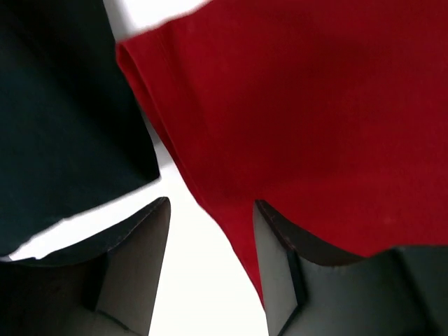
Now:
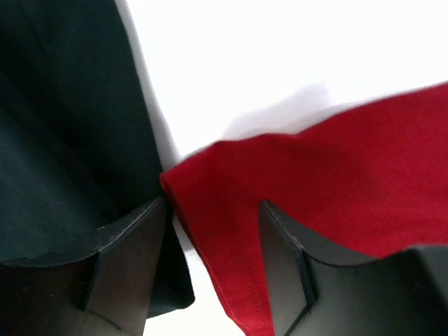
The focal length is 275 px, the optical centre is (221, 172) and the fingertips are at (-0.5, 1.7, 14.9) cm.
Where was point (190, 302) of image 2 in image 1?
[155, 177]
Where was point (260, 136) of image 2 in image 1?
[213, 3]
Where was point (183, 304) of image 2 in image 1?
[148, 178]
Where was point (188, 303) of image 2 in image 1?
[153, 177]
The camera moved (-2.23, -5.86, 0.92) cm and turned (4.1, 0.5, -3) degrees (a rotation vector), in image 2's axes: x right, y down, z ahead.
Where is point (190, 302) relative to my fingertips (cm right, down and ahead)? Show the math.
Match in image 1: (155, 177)
Lens distortion: small
With the camera's turn undone = (155, 177) rotated by (-4.1, -0.5, 3) degrees = (152, 193)
Shift in y = 193 - 302 = -109 px
Pixels from centre = 193 - 172 = 21 px
Depth = (focal length × move down - pixels from centre × move ahead) / shift = (275 × (-5.86) - 21 × 0.92) / (-109) = (-1611.5 - 19.32) / (-109) = -1630.82 / (-109) = 15.0 cm
Right of the camera = (x - centre x) × depth / focal length = (190 - 221) × 15.0 / 275 = -1.7 cm
Down from the camera = (y - centre y) × depth / focal length = (302 - 172) × 15.0 / 275 = 7.1 cm
Offset = (right, down, depth) - fingertips = (-1.7, 7.1, 15.0) - (-0.5, 1.7, 14.9) = (-1.2, 5.4, 0.1) cm
Between the fingers? no
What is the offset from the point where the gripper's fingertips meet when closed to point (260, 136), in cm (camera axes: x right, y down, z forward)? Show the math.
Match in image 1: (213, 3)
Lens distortion: small
With the camera's turn undone = (213, 3) rotated by (-4.1, -0.5, 3) degrees = (219, 29)
Shift in y = 29 - 136 = -107 px
Pixels from centre = 29 - 172 = -143 px
Depth = (focal length × move down - pixels from centre × move ahead) / shift = (275 × (-5.86) - (-143) × 0.92) / (-107) = (-1611.5 - (-131.56)) / (-107) = -1479.94 / (-107) = 13.8 cm
Right of the camera = (x - centre x) × depth / focal length = (260 - 221) × 13.8 / 275 = 2.0 cm
Down from the camera = (y - centre y) × depth / focal length = (136 - 172) × 13.8 / 275 = -1.8 cm
Offset = (right, down, depth) - fingertips = (2.0, -1.8, 13.8) - (-0.5, 1.7, 14.9) = (2.5, -3.5, -1.1) cm
Between the fingers? no
